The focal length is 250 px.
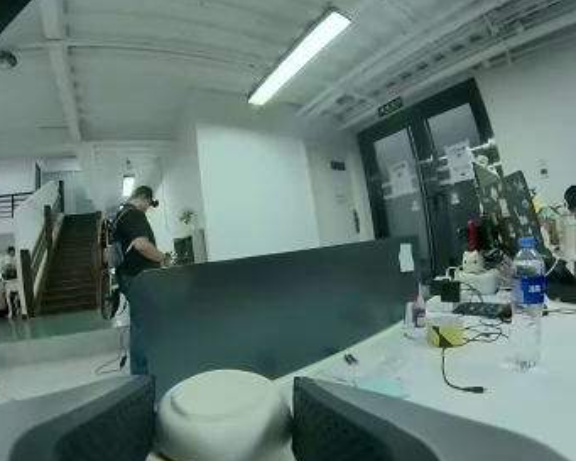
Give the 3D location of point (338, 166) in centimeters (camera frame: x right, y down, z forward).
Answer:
(73.5, -91.5, 372.7)

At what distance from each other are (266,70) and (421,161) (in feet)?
7.493

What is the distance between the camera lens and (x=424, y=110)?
3.270m

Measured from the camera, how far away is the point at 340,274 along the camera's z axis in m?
0.572

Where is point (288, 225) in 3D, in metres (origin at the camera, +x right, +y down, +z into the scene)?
(0.002, -0.059, 2.922)

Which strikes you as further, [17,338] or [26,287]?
[26,287]

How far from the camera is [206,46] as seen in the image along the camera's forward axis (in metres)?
1.997

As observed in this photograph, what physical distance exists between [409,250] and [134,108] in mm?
3157

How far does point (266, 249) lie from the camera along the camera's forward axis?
269.2 centimetres

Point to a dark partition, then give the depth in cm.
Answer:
(269,306), 45.0 cm

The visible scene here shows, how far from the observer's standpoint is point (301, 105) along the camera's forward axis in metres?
3.368

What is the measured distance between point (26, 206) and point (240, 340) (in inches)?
237.95

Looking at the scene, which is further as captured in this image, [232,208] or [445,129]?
[445,129]

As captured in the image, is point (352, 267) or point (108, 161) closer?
point (352, 267)

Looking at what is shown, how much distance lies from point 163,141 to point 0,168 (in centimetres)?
546.7

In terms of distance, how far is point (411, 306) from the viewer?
73.8 cm

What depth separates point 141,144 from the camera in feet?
9.780

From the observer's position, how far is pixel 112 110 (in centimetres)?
241.9
